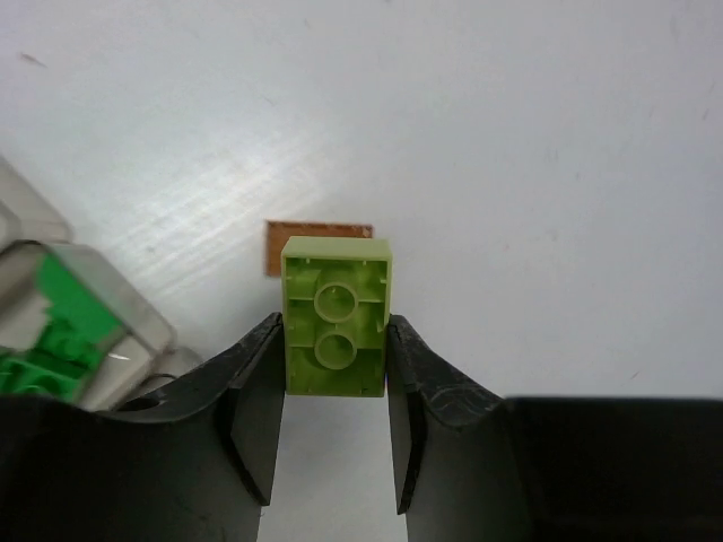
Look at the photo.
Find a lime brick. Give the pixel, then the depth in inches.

<336, 320>, 5.0 inches

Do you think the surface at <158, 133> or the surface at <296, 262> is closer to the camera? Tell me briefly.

The surface at <296, 262>.

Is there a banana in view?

no

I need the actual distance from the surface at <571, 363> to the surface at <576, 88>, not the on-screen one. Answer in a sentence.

The distance is about 7.7 inches.

